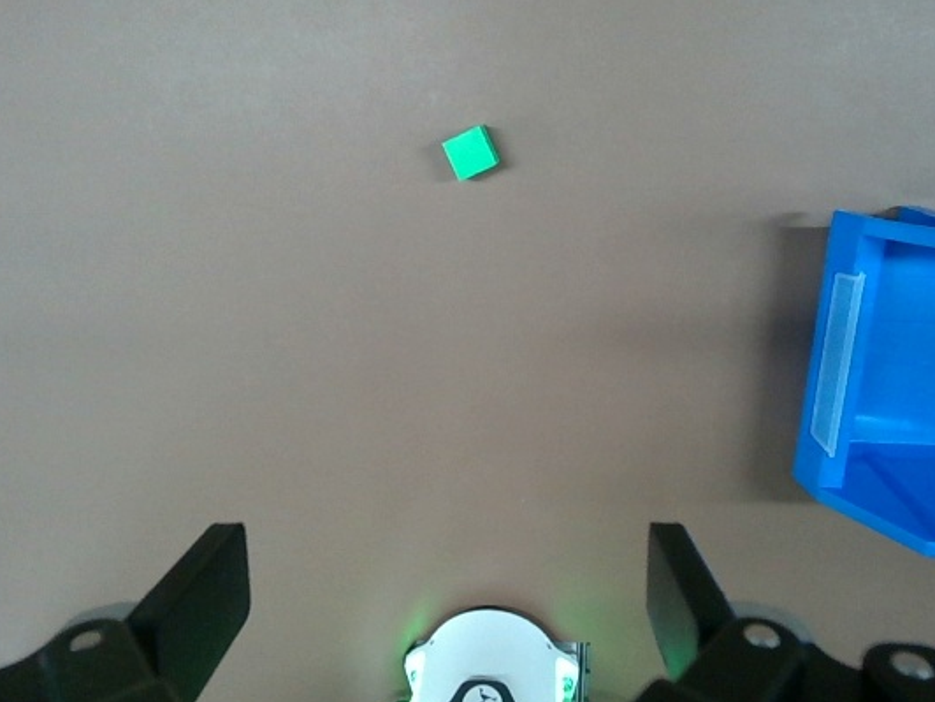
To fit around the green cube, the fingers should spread 3.7 cm.
